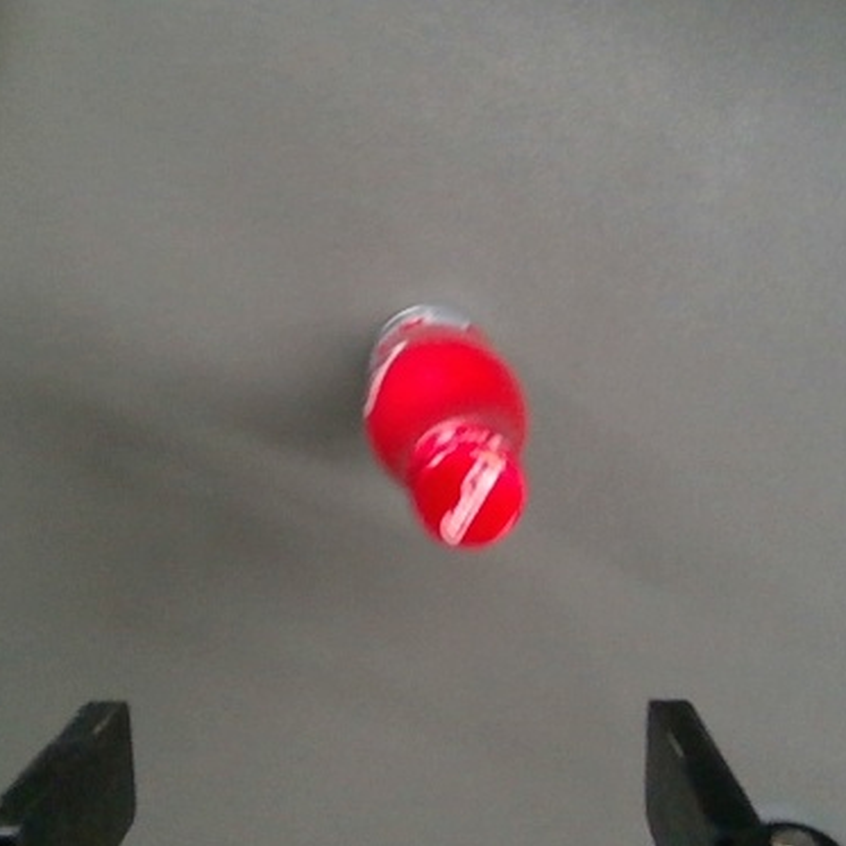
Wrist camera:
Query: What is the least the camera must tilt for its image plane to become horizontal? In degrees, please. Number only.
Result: 14
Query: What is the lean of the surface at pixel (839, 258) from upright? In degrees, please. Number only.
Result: 90
